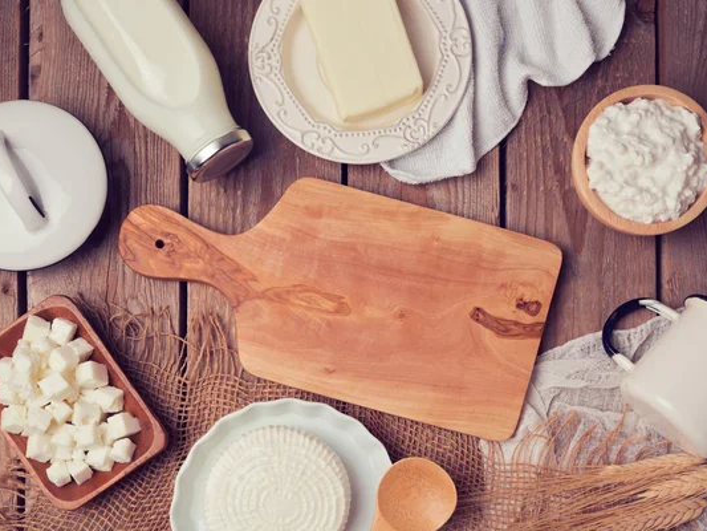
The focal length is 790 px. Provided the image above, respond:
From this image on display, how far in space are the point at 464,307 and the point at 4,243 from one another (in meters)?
0.55

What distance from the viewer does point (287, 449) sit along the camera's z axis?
90 centimetres

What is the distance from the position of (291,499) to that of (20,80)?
63 cm

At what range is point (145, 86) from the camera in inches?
34.5

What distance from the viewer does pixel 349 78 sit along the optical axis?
927 mm

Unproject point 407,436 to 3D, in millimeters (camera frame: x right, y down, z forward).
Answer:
(67, 209, 961)

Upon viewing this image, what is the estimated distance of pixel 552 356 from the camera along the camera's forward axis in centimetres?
97

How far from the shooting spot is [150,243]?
0.95m

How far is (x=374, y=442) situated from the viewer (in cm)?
93

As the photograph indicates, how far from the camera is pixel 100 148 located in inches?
38.6

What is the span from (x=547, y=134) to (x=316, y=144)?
0.98 feet

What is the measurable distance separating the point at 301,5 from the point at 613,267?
1.65 feet

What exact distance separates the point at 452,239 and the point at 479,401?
201mm

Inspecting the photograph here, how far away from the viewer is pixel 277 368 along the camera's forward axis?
96 cm

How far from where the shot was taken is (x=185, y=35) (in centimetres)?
88

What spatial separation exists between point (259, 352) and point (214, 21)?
42 cm

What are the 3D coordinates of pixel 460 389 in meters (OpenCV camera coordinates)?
(0.13, 0.15, 0.96)

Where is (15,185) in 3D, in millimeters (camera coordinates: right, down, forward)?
(-373, -89, 866)
